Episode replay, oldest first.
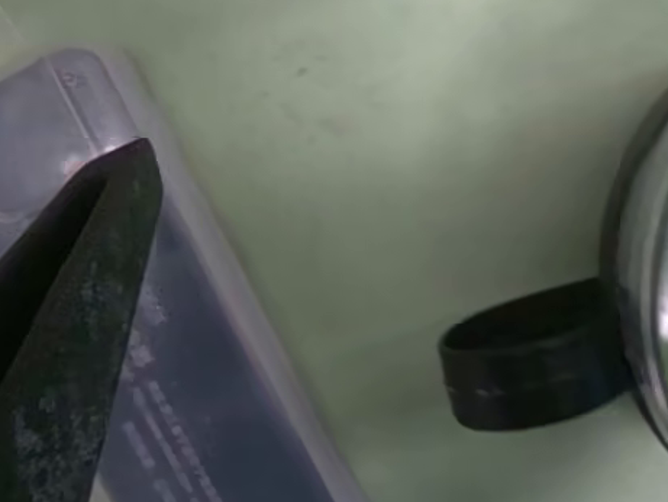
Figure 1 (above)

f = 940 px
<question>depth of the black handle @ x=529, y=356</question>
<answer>11.3 centimetres</answer>
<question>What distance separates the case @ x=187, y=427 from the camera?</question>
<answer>14.2 centimetres</answer>
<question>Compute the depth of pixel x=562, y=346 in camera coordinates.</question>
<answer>11.3 centimetres</answer>
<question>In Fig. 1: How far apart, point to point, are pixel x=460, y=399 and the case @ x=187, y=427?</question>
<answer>4.5 centimetres</answer>
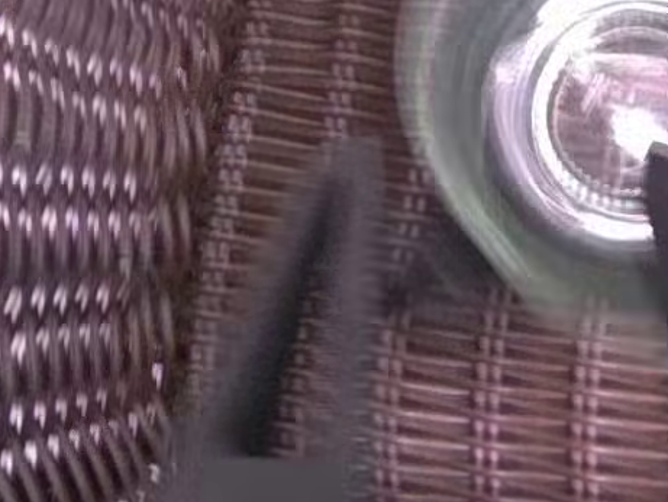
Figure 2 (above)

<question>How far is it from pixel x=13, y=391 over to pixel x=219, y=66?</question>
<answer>8.9 centimetres</answer>
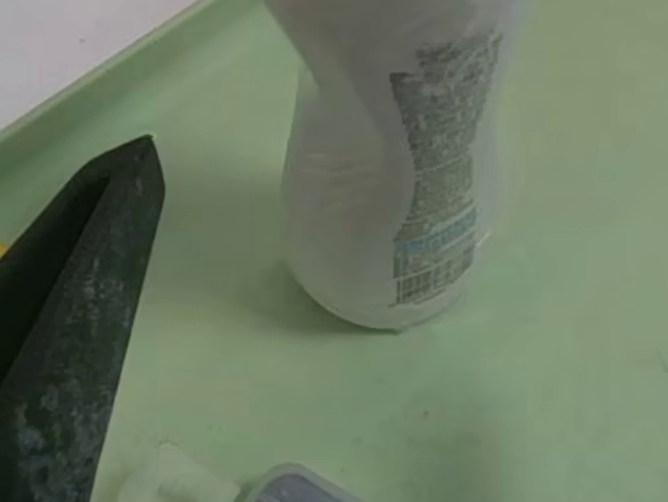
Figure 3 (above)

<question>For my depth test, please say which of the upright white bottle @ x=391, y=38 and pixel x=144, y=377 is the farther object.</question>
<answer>Pixel x=144, y=377</answer>
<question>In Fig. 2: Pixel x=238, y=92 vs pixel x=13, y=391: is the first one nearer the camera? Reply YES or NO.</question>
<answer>NO</answer>
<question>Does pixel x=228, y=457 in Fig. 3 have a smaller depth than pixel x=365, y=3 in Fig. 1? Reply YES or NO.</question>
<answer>NO</answer>
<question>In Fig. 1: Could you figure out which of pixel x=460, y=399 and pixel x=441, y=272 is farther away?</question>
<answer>Pixel x=441, y=272</answer>
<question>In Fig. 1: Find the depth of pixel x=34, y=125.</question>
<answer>14.1 centimetres</answer>
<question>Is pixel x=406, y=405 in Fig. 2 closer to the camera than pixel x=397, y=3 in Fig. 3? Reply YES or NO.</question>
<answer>NO</answer>
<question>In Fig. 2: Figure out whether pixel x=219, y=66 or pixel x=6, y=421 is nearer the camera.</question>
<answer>Pixel x=6, y=421</answer>
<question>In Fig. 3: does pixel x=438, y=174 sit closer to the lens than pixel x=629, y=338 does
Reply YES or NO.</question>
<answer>YES</answer>
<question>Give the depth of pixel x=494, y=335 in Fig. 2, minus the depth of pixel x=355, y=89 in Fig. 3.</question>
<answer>6.9 centimetres</answer>
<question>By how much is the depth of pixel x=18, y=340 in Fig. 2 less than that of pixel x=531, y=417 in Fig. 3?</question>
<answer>2.8 centimetres</answer>
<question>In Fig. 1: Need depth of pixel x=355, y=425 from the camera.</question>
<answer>15.5 centimetres</answer>
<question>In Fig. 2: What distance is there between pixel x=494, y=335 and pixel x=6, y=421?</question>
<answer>10.0 centimetres</answer>
